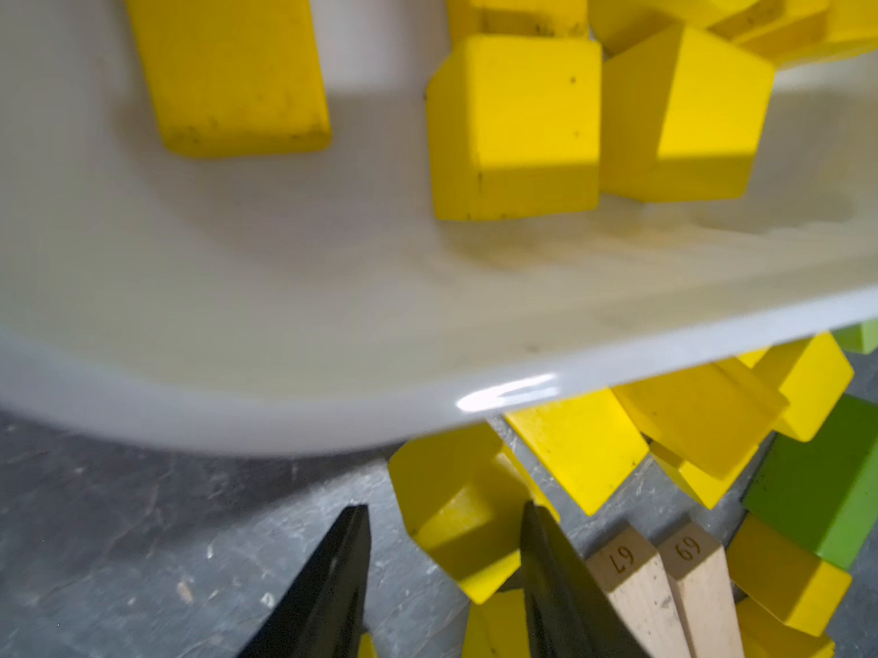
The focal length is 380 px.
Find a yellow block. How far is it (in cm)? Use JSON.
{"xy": [455, 485], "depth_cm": 8.5}
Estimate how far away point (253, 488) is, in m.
0.10
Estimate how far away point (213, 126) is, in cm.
6.9
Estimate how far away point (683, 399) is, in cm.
10.9
